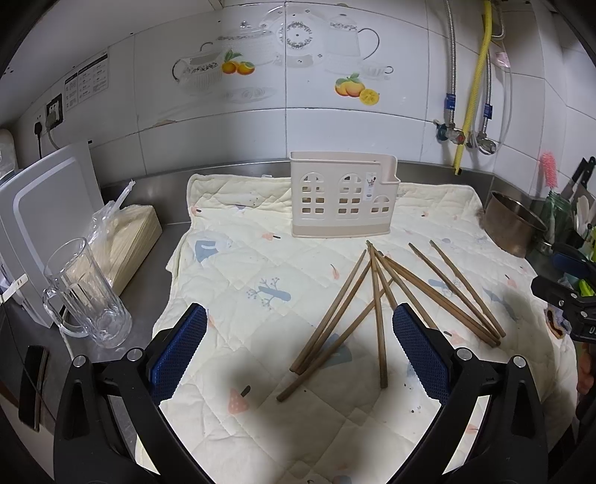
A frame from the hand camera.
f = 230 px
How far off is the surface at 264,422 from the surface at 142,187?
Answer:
My estimate is 50.5cm.
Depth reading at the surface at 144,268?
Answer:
Somewhere near 34.7cm.
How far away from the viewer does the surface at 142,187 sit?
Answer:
Estimated at 41.9cm.
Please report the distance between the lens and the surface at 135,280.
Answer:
The camera is 32.1cm from the surface at 135,280.
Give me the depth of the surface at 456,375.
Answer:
The surface at 456,375 sits about 5.5cm away.
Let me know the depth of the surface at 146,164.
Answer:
Maybe 41.7cm.
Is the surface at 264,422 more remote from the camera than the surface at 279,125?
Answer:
no
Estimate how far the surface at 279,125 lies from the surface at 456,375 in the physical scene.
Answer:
Approximately 47.1cm.
